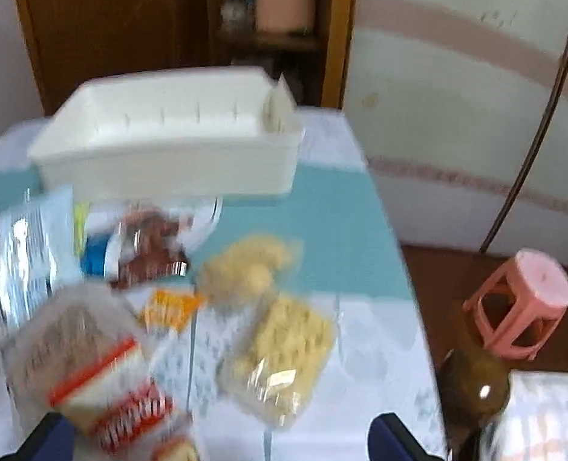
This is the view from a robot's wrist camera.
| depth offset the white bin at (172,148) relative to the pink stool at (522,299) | -57 cm |
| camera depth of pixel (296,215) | 42 cm |
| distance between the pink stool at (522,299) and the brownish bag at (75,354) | 114 cm |
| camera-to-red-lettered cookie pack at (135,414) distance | 20 cm |
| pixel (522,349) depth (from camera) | 103 cm |
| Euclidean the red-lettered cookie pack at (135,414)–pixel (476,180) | 134 cm |
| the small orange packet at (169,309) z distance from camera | 28 cm |
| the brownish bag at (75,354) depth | 19 cm |
